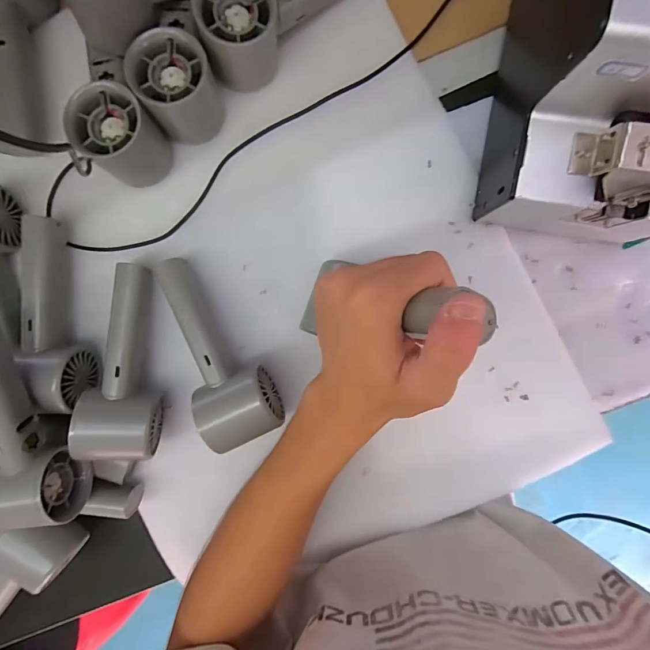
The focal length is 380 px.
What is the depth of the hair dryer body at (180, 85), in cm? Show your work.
Edge pixels: (140, 35), (219, 131)
Actual size ≈ 9.5 cm
Size in pixels = √((219 - 140)² + (131 - 35)²) = 124 px
Depth = focal length × actual size / size in pixels = 380 × 9.5 / 124 = 29.1 cm
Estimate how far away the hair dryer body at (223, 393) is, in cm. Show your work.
Edge pixels: (165, 260), (252, 440)
Actual size ≈ 16.3 cm
Size in pixels = √((252 - 165)² + (440 - 260)²) = 200 px
Depth = focal length × actual size / size in pixels = 380 × 16.3 / 200 = 31.0 cm
